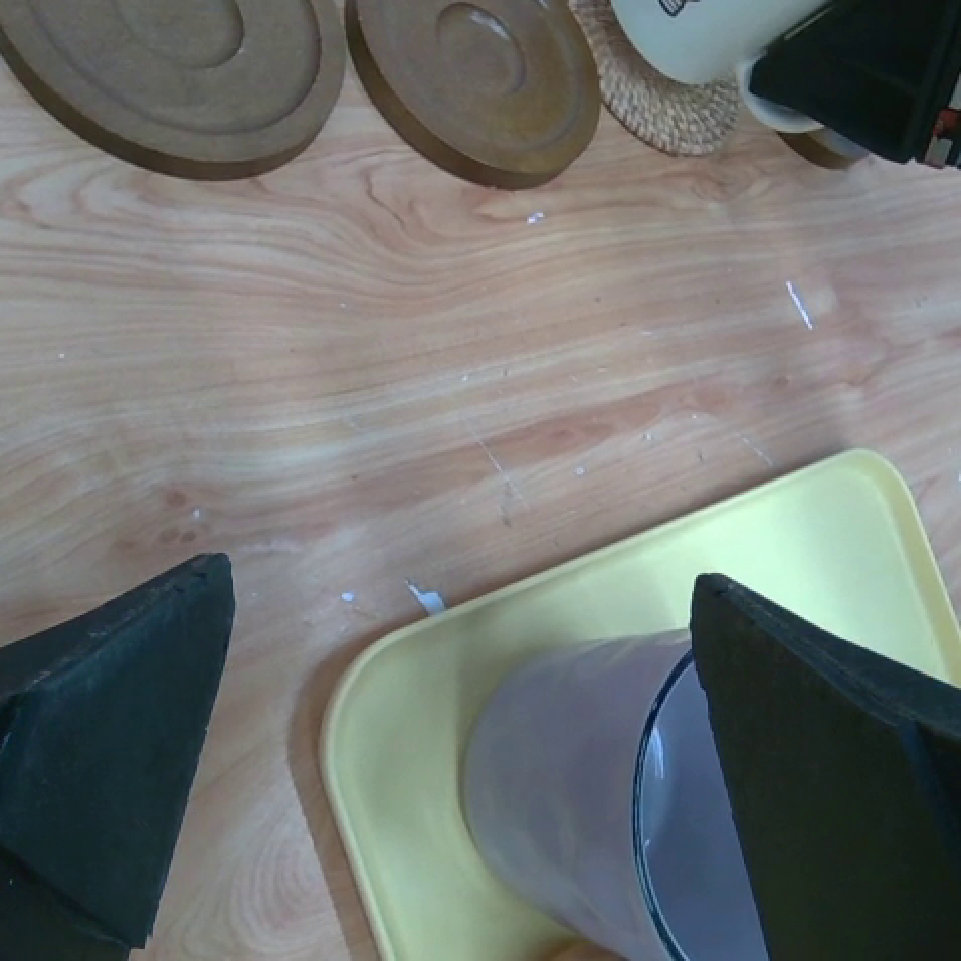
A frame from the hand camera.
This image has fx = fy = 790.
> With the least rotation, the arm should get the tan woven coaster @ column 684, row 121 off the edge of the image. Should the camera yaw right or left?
Left
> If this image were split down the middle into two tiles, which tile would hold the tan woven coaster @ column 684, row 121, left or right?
Right
